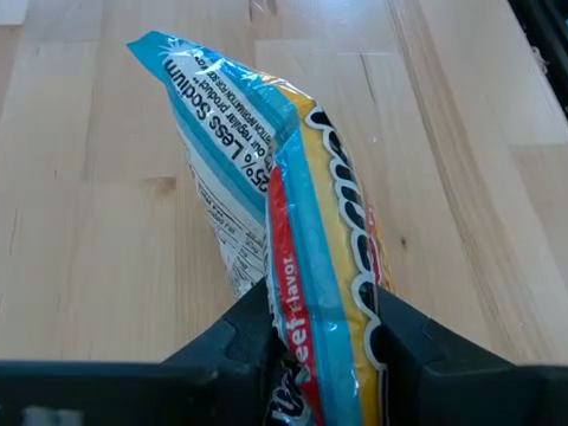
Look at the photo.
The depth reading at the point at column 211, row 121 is 9.7 cm.
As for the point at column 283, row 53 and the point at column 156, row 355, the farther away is the point at column 283, row 53.
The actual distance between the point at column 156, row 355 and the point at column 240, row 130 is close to 11.3 cm.
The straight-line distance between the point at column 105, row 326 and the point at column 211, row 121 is 11.4 cm.
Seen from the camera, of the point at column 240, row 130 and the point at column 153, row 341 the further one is the point at column 153, row 341.
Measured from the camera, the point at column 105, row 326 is 16.3 cm away.
